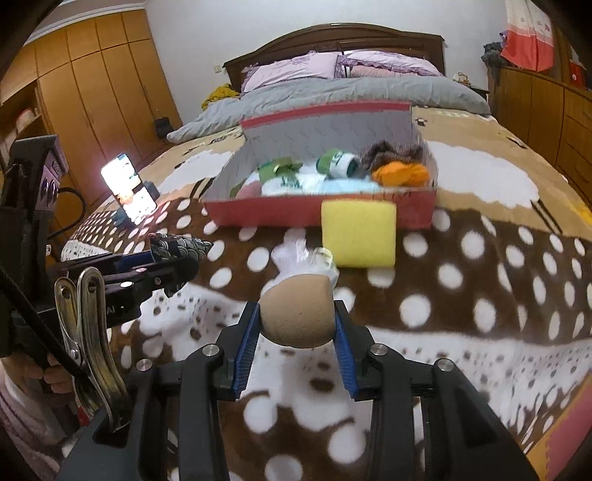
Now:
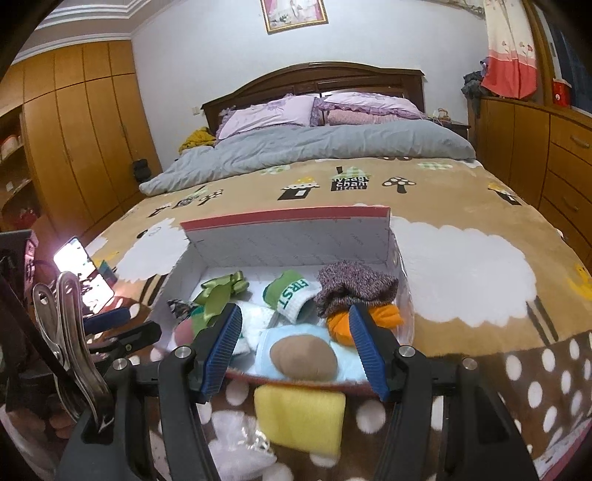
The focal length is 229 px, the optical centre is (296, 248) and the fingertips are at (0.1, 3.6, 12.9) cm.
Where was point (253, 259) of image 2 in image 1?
[302, 151]
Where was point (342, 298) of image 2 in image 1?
[383, 152]
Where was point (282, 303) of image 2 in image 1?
[334, 162]
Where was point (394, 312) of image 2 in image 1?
[422, 167]
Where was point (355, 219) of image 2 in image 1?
[386, 112]
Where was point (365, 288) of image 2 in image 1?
[399, 149]
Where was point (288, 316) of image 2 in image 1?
[339, 172]
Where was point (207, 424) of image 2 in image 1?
[265, 269]
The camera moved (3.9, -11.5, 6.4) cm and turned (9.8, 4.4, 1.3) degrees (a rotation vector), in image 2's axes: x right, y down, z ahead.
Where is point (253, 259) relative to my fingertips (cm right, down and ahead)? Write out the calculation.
In image 1: (302, 151)
Lens distortion: too large to triangulate
Estimated depth ≈ 31.7 cm
Right of the camera ≈ -6.1 cm
Down from the camera ≈ 1.6 cm
From the fingertips = (right, down, depth) - fingertips = (-6.1, 1.6, 31.7) - (0.1, 3.6, 12.9) = (-6.2, -2.0, 18.8) cm
Would the fingertips close on that exact spot? no
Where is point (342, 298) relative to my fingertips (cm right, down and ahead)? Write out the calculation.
In image 1: (383, 152)
Lens distortion: too large to triangulate
Estimated depth ≈ 19.6 cm
Right of the camera = (x - centre x) × depth / focal length = (342 - 296) × 19.6 / 229 = 3.9 cm
Down from the camera = (y - centre y) × depth / focal length = (298 - 248) × 19.6 / 229 = 4.3 cm
From the fingertips = (right, down, depth) - fingertips = (3.9, 4.3, 19.6) - (0.1, 3.6, 12.9) = (3.8, 0.7, 6.7) cm
Would the fingertips close on that exact spot? no
